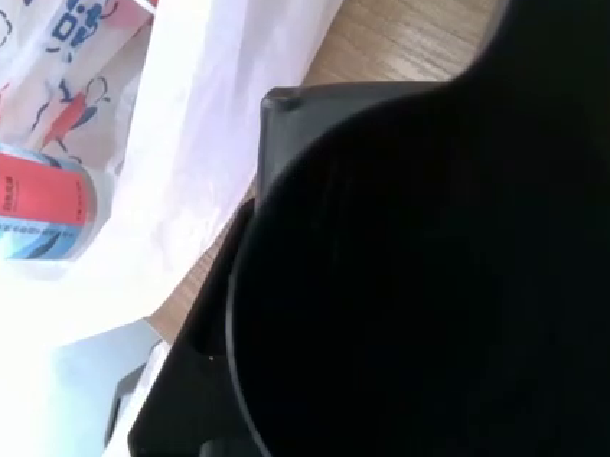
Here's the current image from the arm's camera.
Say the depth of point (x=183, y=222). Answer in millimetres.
~237 millimetres

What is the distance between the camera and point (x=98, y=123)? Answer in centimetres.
~29.5 centimetres

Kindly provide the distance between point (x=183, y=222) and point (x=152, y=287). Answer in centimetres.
~3.6 centimetres

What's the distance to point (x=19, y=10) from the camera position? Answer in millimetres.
~273 millimetres

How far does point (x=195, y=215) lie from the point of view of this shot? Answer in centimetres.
~24.0 centimetres

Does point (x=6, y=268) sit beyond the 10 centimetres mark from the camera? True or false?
true

